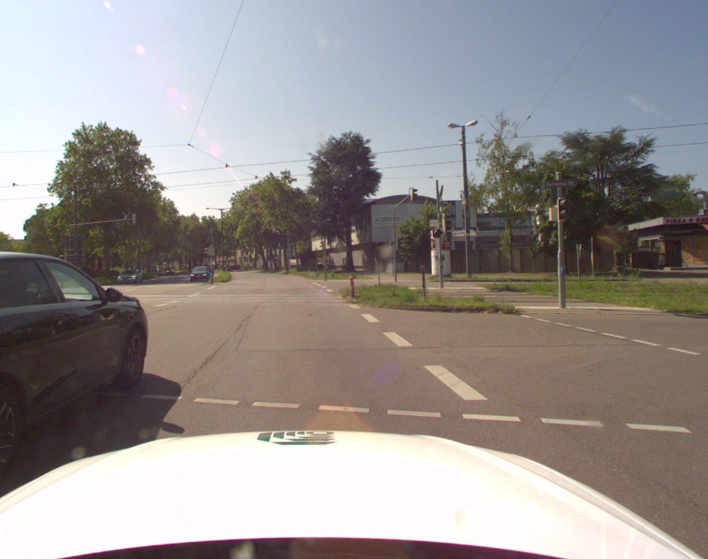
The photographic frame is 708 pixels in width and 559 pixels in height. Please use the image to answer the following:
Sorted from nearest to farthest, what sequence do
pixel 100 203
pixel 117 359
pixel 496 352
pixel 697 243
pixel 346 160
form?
pixel 117 359
pixel 496 352
pixel 697 243
pixel 100 203
pixel 346 160

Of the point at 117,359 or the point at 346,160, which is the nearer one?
the point at 117,359

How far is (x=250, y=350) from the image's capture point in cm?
787

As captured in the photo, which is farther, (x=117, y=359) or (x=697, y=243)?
(x=697, y=243)

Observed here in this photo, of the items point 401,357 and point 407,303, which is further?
point 407,303

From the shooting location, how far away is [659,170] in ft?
212

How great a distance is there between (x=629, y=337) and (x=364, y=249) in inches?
2232

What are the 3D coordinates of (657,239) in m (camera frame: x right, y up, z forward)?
(24.25, 3.38, 41.96)

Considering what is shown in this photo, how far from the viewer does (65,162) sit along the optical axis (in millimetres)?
47397

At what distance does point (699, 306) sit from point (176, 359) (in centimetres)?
1271

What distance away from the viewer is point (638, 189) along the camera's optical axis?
6266 centimetres

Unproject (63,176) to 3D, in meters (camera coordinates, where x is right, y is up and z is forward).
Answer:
(-34.65, 11.98, 51.03)

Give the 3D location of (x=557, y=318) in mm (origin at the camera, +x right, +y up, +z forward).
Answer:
(4644, -875, 11811)

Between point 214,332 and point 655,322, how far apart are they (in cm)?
949

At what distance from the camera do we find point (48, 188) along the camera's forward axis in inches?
1949

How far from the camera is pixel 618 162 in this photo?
6748 cm

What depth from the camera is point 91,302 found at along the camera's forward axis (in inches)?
180

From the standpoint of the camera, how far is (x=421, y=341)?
8848 millimetres

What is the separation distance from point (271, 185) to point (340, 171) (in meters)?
9.26

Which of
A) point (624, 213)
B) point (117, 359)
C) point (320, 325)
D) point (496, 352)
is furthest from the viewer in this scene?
point (624, 213)

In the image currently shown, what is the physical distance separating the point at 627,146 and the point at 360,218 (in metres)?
33.4

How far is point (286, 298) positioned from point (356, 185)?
39896 mm

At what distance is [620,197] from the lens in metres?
60.0
